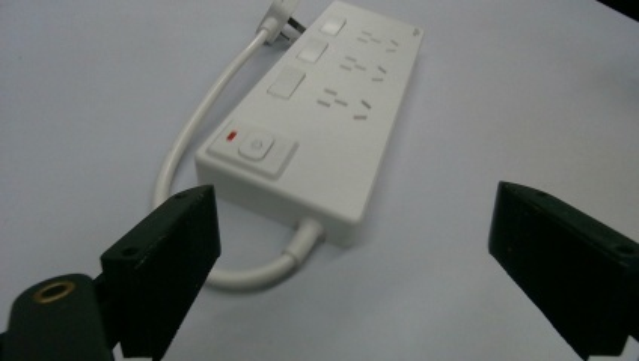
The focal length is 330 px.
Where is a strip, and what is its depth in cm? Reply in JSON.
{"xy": [317, 119], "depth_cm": 18.4}
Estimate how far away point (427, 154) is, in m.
0.220
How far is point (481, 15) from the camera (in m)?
0.382
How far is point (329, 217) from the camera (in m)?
0.149
